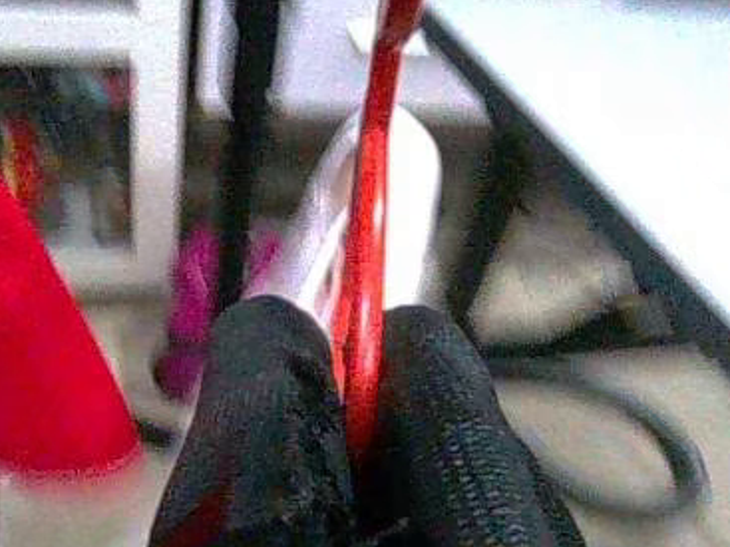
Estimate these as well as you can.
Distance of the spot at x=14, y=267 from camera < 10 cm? Nope
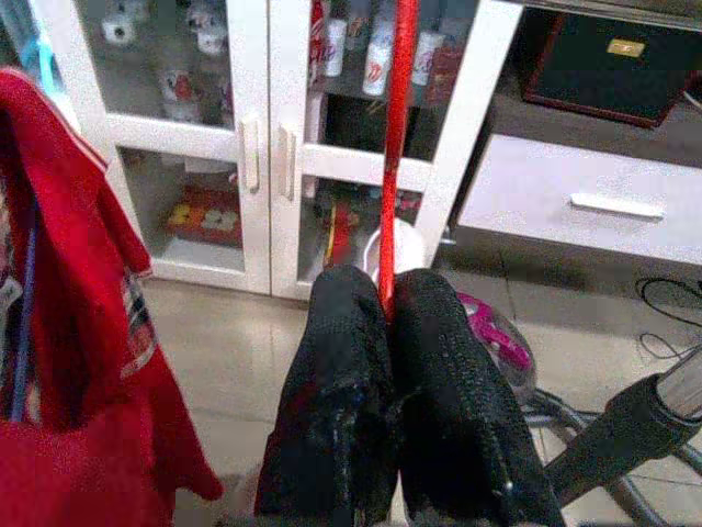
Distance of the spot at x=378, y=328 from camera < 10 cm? Yep
